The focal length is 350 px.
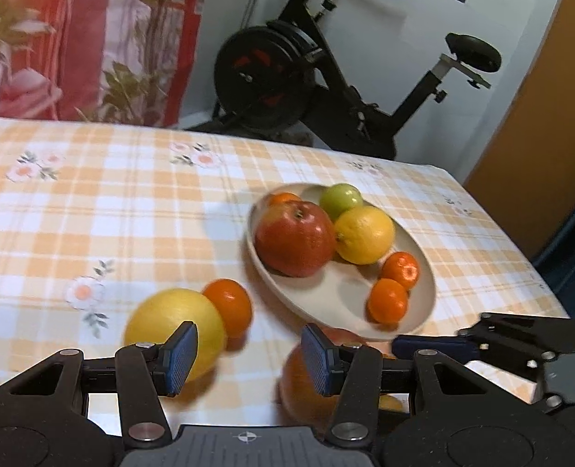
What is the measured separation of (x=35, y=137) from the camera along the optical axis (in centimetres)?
32.7

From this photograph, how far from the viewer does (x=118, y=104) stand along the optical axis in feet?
2.335

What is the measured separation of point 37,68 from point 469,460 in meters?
0.682

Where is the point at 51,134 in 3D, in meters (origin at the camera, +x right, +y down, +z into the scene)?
(-0.287, -0.128, 0.340)

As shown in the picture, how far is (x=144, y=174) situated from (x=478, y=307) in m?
0.411

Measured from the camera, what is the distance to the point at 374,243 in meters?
0.303

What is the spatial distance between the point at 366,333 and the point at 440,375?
0.633ft

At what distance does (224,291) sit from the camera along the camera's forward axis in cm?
22.3

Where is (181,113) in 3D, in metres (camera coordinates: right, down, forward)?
(-0.484, -0.571, 1.498)

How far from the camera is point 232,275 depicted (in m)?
0.278

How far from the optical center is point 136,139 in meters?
0.387

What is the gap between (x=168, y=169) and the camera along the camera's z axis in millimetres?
359

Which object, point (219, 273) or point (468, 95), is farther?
point (468, 95)

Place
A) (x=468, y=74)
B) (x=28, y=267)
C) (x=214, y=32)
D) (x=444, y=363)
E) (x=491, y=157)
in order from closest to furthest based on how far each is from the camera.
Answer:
(x=444, y=363)
(x=28, y=267)
(x=491, y=157)
(x=468, y=74)
(x=214, y=32)

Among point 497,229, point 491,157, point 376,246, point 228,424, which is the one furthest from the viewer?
point 491,157

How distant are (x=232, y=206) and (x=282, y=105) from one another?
111.8cm

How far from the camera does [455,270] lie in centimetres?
40.2

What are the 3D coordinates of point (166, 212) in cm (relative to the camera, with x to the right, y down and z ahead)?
(-11.2, -2.0, 30.6)

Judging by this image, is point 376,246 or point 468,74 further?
point 468,74

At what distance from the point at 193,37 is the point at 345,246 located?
0.854m

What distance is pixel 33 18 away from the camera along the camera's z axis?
35.6 centimetres

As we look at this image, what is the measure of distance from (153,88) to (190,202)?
0.641 meters

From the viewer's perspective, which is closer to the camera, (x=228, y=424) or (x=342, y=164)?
(x=228, y=424)
